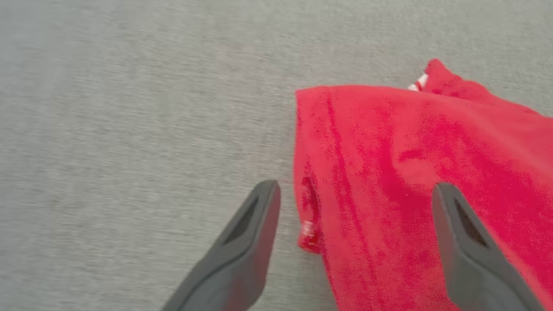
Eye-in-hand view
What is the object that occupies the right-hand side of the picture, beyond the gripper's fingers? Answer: A red cloth
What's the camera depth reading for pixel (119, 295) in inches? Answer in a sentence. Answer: In camera coordinates, pixel (119, 295) has a depth of 7.6 inches.
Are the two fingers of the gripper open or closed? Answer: Open
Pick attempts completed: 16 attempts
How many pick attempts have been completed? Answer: 16 attempts
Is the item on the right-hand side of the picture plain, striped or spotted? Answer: Plain
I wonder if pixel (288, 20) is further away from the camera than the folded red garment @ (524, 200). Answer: yep
